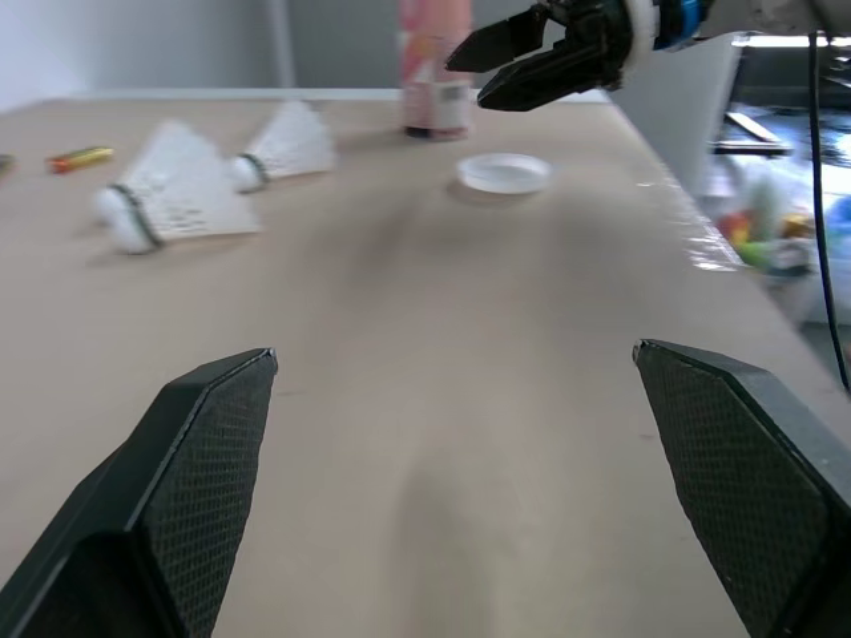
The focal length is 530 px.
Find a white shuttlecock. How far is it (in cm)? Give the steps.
Position in the image: (176, 193)
Edges: (110, 229), (228, 167)
Span in pixels = √((228 - 110)² + (229 - 167)²) = 133 px
True span ≈ 8.3 cm
Distance from the camera = focal length × true span / span in pixels = 530 × 8.3 / 133 = 33.1 cm
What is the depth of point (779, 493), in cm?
6.2
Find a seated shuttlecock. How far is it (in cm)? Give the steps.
Position in the image: (297, 145)
Edges: (241, 154), (327, 131)
Span in pixels = √((327 - 241)² + (154 - 131)²) = 89 px
True span ≈ 7.3 cm
Distance from the camera = focal length × true span / span in pixels = 530 × 7.3 / 89 = 43.5 cm
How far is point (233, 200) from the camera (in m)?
0.339
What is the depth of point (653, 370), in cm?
9.4
